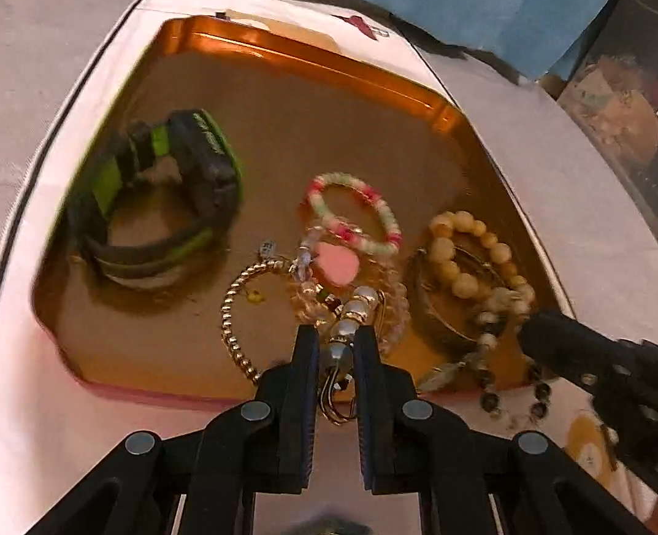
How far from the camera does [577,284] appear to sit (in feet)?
0.815

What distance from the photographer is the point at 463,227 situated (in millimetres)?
210

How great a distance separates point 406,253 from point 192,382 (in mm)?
124

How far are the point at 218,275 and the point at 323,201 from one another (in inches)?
2.81

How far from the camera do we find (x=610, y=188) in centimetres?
41.4

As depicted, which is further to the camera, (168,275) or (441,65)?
(441,65)

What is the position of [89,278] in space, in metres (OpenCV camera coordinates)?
(-0.088, 0.005, 0.119)

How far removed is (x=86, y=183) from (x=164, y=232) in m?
0.039

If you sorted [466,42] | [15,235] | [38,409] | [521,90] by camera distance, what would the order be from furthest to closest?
[521,90], [466,42], [15,235], [38,409]

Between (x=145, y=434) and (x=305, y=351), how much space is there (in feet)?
0.165

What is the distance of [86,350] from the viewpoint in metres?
0.104

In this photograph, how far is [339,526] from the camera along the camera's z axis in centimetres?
10.6

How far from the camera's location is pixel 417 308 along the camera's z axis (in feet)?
0.569

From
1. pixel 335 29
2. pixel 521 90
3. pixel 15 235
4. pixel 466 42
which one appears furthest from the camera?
pixel 521 90

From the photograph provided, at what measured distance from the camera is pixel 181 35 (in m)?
0.217

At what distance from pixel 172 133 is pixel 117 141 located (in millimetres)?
24

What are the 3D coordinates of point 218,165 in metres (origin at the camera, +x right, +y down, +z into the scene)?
(-0.038, -0.035, 0.123)

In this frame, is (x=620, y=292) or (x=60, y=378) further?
(x=620, y=292)

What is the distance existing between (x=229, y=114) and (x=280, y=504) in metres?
0.198

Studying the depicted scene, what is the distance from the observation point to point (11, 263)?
0.109 m

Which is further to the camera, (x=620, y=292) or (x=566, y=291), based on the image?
(x=620, y=292)

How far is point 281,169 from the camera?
0.193 m

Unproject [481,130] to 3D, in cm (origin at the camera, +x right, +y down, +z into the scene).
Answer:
(15.0, -13.3, 33.3)
